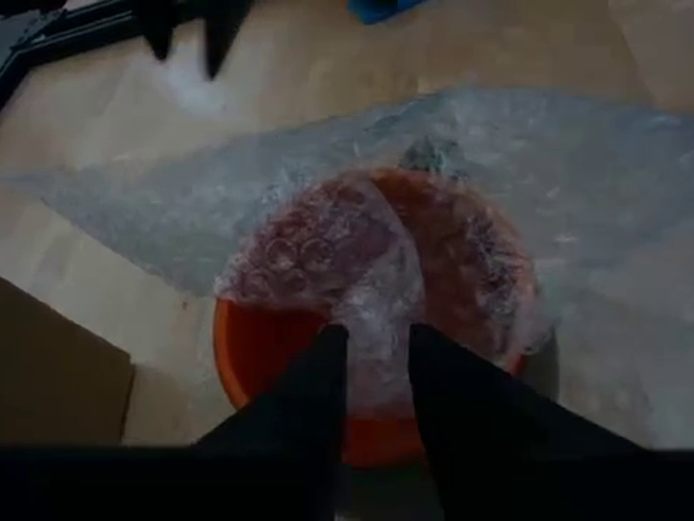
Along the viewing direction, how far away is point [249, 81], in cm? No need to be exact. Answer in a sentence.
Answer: In this image, the depth of point [249, 81] is roughly 40 cm.
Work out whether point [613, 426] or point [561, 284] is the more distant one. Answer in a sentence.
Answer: Measured from the camera, the farther of point [613, 426] and point [561, 284] is point [561, 284].
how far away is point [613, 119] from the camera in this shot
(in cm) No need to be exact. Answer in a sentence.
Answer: In camera coordinates, point [613, 119] has a depth of 27 cm.
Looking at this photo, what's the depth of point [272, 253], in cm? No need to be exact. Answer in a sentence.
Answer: The camera is separated from point [272, 253] by 14 cm.
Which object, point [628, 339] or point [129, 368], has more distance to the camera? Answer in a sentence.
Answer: Of point [628, 339] and point [129, 368], the more remote from the camera is point [129, 368].
